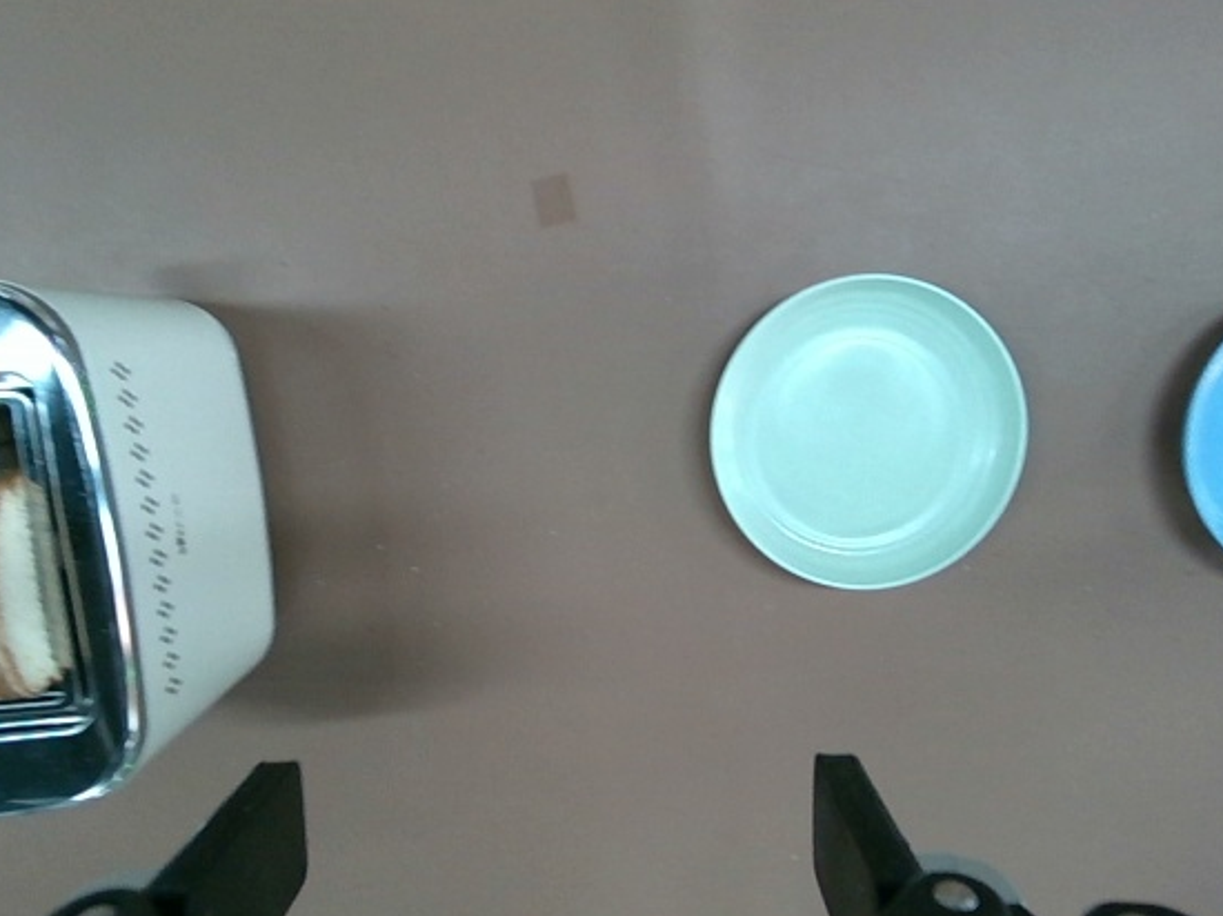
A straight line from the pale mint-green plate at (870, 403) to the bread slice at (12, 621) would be 47.9 cm long.
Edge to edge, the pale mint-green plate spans 20.0 cm.
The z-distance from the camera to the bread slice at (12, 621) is 38.1 cm.
